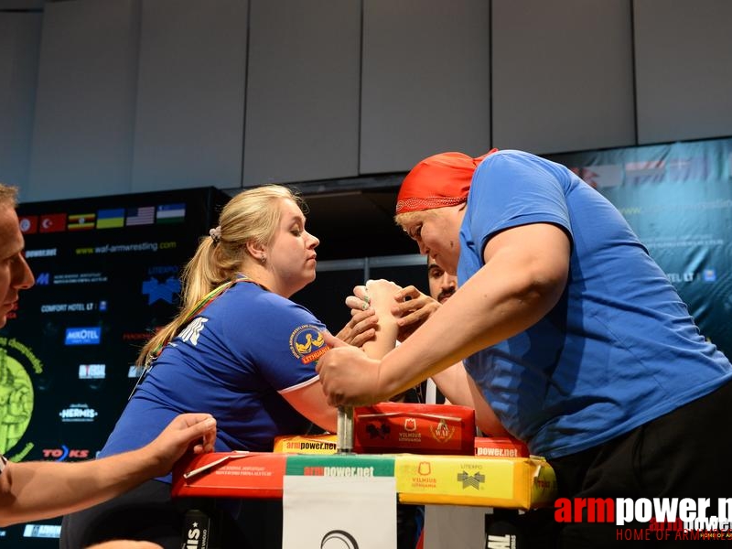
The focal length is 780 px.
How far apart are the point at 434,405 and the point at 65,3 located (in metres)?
5.19

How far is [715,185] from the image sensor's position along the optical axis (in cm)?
383

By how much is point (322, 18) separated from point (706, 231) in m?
2.63

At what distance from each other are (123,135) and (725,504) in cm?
488

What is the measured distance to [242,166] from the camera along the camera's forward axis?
4.91m

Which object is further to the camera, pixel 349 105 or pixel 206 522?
pixel 349 105

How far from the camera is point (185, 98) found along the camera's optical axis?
16.8 feet

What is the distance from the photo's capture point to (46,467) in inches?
53.0

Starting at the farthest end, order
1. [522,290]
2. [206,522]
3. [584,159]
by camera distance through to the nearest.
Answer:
[584,159] > [206,522] > [522,290]

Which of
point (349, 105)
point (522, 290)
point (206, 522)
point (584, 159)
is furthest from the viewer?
point (349, 105)

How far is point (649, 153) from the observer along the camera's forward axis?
397 centimetres

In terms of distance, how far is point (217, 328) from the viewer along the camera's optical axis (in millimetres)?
1642

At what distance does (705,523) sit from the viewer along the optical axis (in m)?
1.03

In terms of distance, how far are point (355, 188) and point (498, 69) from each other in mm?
1063

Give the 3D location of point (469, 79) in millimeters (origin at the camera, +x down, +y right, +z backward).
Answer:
(-1136, 604, -4560)

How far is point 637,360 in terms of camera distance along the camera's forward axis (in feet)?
3.59

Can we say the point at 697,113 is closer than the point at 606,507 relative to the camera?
No

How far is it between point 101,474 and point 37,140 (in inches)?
182

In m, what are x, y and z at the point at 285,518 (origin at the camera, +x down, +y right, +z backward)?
(0.35, -0.11, -1.12)

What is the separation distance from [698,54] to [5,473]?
3.97 metres

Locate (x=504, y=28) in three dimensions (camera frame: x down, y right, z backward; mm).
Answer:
(-1407, 794, -4490)

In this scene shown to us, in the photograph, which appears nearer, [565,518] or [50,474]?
[565,518]

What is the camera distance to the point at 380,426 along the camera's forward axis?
1314mm
